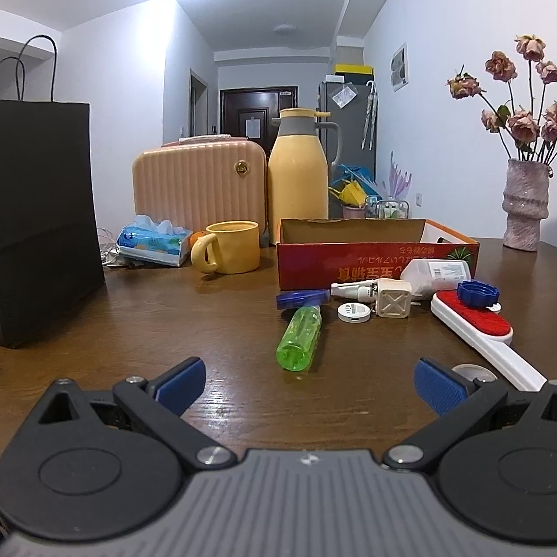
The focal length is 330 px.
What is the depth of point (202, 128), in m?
3.84
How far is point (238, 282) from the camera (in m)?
0.52
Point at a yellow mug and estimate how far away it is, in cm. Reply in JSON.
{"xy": [230, 244], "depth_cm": 54.0}
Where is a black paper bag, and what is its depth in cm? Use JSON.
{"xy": [30, 250], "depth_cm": 32.3}
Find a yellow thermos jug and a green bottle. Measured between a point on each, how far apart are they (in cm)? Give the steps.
Yellow thermos jug: at (298, 173), depth ≈ 67.7 cm
Green bottle: at (296, 347), depth ≈ 29.3 cm
Difference across the image ≈ 28.8 cm
Depth difference = 67.7 − 29.3 = 38.4 cm
Distance = √(difference across the image² + depth difference²) = √(28.8² + 38.4²) = 48.0 cm
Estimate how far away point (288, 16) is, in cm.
284.4
